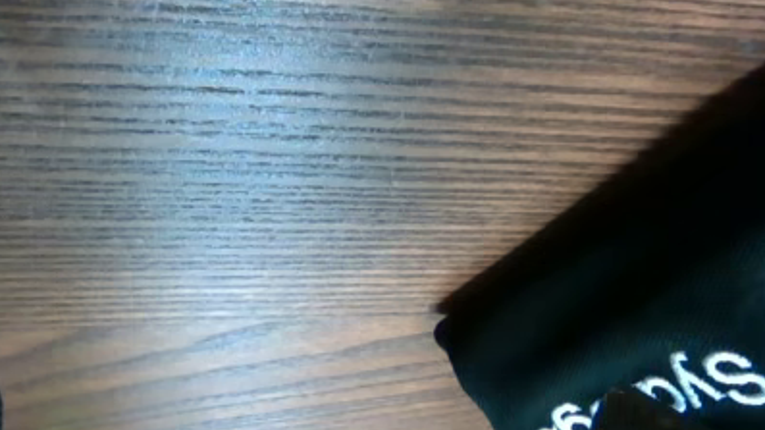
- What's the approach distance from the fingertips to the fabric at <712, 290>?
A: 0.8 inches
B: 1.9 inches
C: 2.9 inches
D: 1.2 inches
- D
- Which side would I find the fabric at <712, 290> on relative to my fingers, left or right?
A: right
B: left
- A
